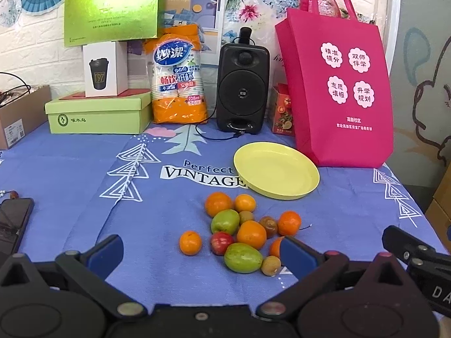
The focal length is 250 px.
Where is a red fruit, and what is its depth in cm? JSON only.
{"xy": [221, 242], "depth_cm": 31.9}
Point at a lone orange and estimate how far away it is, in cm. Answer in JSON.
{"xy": [190, 242], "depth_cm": 31.5}
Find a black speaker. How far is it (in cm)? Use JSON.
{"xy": [242, 89], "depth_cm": 56.6}
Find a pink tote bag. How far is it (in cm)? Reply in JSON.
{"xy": [337, 80], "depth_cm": 51.0}
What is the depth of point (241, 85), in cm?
56.2
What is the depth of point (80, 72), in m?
0.662
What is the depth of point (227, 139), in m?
0.598
